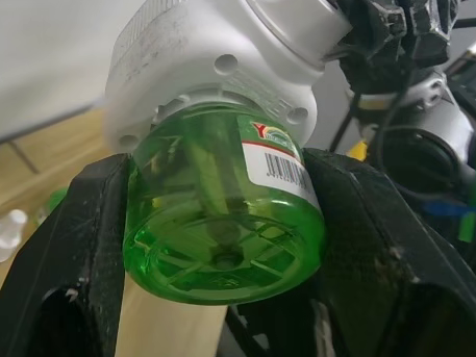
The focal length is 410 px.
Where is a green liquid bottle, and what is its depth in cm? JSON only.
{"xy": [226, 225], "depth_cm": 7.4}
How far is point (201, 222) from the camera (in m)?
0.074
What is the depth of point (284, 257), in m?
0.082
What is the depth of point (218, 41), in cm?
10.0
